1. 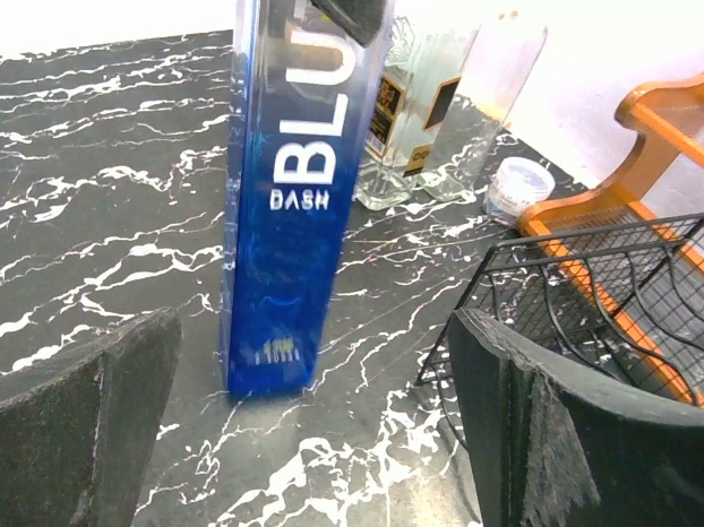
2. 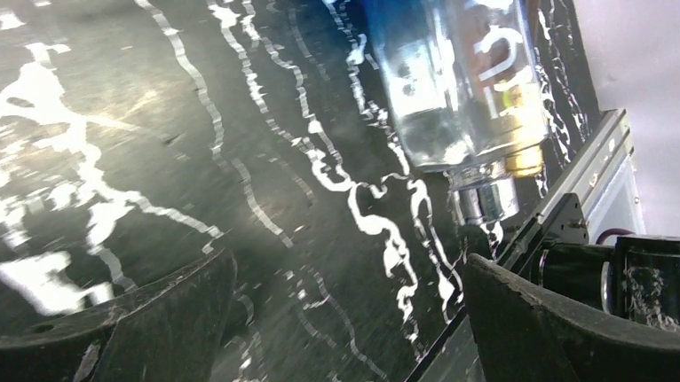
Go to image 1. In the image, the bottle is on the right.
